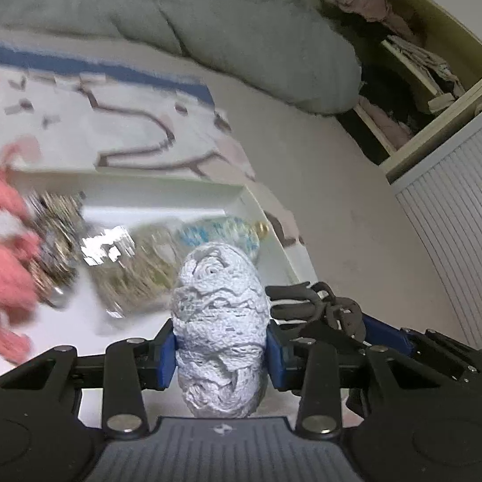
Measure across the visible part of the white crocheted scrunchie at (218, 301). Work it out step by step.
Actual span ≈ 3.6 cm
Opposite edges: (173, 330), (265, 330)
Span in the image = 265 - 173 = 92 px
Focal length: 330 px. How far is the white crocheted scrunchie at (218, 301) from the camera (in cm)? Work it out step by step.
Depth = focal length × actual span / span in the image = 330 × 3.6 / 92 = 12.9 cm
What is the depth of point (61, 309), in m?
0.233
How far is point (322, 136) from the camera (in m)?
0.869
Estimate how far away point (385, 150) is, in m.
0.995
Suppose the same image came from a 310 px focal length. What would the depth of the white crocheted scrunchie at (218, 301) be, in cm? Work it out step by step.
Depth = focal length × actual span / span in the image = 310 × 3.6 / 92 = 12.1 cm
